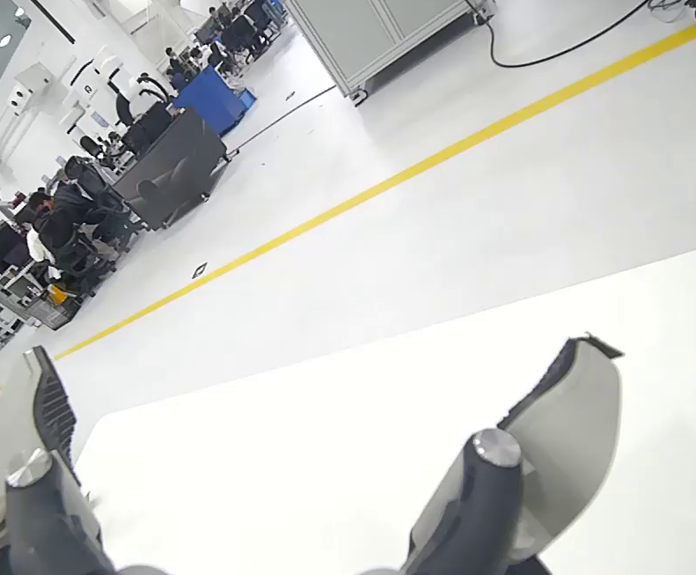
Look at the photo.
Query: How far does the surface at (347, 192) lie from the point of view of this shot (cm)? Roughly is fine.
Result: 220 centimetres
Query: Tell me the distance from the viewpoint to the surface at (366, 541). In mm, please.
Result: 322 millimetres
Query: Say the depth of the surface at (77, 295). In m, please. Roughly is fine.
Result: 3.20 metres
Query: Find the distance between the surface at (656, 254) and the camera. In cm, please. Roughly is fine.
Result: 106 centimetres
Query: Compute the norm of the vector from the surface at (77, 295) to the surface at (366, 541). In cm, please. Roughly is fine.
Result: 369 centimetres
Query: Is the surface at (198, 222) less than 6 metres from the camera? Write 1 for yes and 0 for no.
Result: 1
